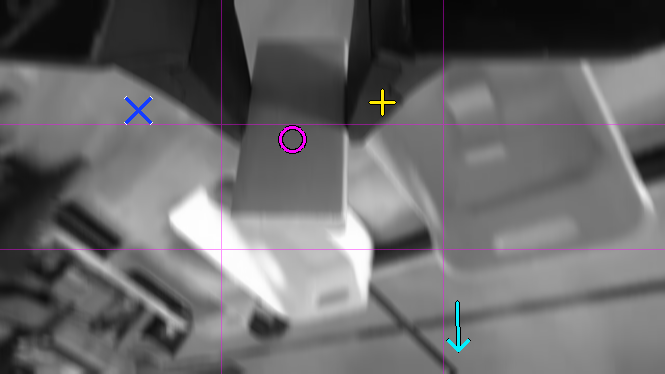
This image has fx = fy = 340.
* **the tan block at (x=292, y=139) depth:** 9 cm.
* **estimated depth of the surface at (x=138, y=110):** 38 cm.
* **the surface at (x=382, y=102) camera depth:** 8 cm.
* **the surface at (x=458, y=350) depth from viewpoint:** 210 cm.
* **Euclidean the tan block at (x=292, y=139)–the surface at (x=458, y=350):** 242 cm.
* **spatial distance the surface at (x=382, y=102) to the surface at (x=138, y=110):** 39 cm.
